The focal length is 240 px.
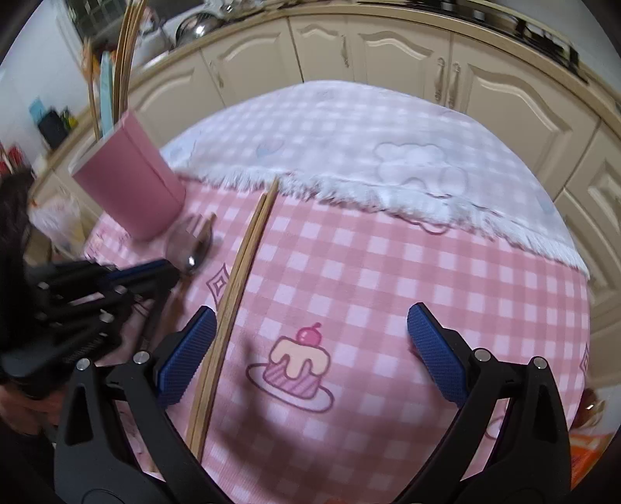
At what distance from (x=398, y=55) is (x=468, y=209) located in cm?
67.2

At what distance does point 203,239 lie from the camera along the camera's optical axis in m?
0.176

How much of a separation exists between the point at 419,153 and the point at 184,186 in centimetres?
23.6

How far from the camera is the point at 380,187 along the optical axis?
0.172 metres

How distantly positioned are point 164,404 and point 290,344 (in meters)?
0.086

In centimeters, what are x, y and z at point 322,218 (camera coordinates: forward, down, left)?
(17.3, -1.5, -0.7)

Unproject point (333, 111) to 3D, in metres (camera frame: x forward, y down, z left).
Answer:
(0.242, -0.143, -0.023)

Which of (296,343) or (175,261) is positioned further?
(175,261)

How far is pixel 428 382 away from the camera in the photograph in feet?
0.343

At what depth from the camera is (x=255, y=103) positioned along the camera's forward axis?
0.959 ft

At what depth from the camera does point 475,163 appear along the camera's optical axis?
0.561 feet

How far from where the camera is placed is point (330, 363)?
0.122 metres

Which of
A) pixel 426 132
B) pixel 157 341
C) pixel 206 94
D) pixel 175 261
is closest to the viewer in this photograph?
pixel 157 341

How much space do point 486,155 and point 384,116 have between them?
113 millimetres

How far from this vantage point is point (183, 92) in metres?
0.779

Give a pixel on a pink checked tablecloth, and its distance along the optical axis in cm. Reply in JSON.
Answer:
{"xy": [388, 271], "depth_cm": 14.4}

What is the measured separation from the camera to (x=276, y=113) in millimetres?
263

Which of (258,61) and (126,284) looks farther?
(258,61)
